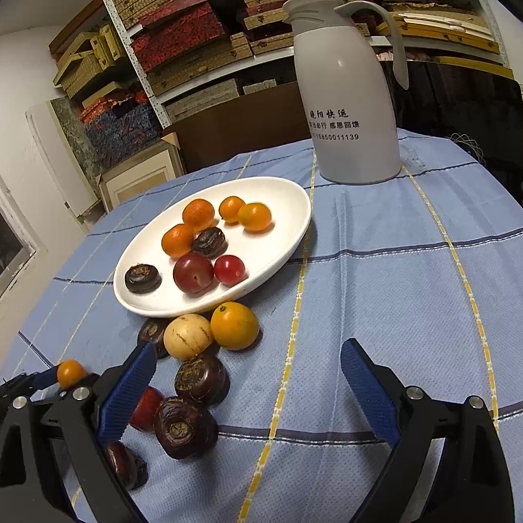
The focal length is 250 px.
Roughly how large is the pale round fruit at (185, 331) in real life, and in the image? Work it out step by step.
Physical size ≈ 3.4 cm
Opposite edges: (178, 316), (197, 355)
Size in pixels = √((197 - 178)² + (355 - 316)²) = 43 px
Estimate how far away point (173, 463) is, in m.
0.14
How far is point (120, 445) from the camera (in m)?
0.13
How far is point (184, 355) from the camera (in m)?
0.18
